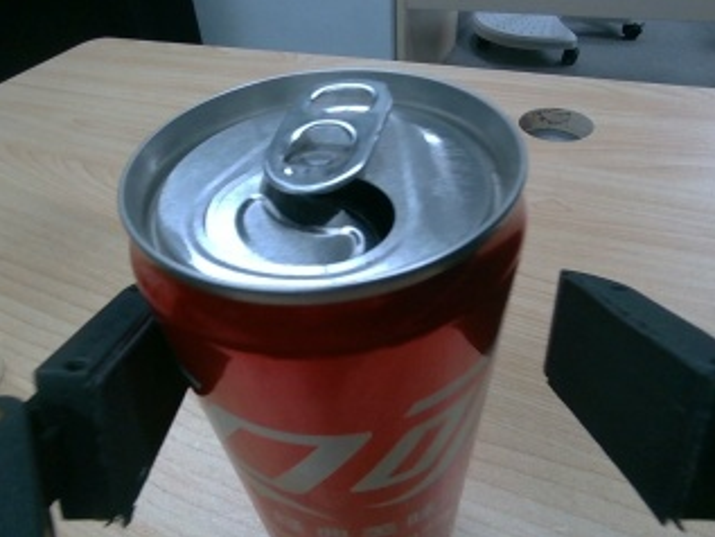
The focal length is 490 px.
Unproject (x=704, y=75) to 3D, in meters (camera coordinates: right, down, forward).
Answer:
(1.118, -0.623, 1.639)

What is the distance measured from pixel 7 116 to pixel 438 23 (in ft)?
5.294

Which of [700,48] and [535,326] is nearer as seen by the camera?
[535,326]

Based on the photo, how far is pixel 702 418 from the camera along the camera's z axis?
65 mm

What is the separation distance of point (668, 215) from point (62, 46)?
5.053 ft

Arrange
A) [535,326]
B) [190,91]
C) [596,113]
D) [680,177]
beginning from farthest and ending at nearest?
[190,91]
[596,113]
[680,177]
[535,326]

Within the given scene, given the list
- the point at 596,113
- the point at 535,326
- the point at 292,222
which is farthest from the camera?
the point at 596,113

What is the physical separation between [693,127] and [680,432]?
13.90 inches

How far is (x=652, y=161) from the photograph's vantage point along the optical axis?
320 mm

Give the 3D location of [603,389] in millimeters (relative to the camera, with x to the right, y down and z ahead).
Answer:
(40, 20, 83)

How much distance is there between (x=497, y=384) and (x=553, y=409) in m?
0.023

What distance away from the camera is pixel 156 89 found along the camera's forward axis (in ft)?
1.524

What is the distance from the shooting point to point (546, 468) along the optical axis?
0.185 metres

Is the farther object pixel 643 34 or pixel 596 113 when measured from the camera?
pixel 643 34

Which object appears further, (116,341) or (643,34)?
(643,34)

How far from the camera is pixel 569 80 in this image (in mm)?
411

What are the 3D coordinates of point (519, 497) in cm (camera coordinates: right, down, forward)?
(5.8, 8.2, 17.8)

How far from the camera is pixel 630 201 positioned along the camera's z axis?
0.292 meters

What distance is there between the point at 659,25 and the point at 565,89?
201.3 cm

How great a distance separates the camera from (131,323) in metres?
0.070

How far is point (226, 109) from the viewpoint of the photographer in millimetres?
71

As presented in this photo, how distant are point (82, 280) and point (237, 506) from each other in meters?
0.169

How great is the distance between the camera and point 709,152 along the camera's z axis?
1.058 feet
